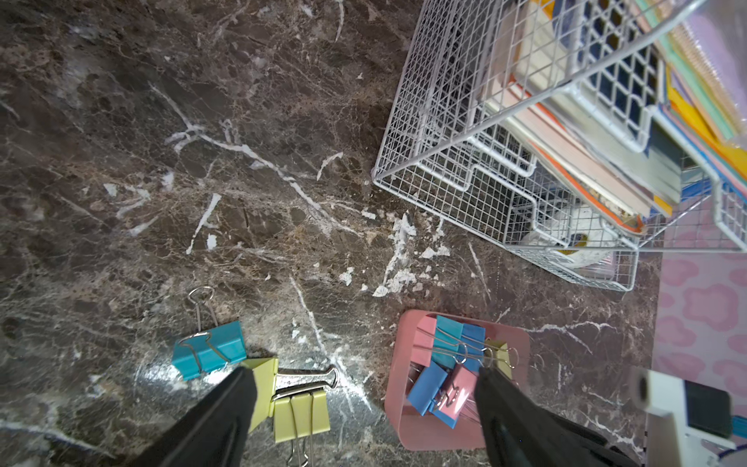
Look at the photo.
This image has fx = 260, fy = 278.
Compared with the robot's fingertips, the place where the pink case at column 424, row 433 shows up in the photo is lower.
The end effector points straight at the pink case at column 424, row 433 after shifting 7 cm to the right and 24 cm down.
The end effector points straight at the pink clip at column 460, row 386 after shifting 11 cm to the right and 20 cm down.
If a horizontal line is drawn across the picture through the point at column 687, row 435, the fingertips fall above it.
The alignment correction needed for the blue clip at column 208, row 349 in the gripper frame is 13 cm to the left and 9 cm down.
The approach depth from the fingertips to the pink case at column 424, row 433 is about 11 cm.
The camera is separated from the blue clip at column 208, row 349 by 21 cm.
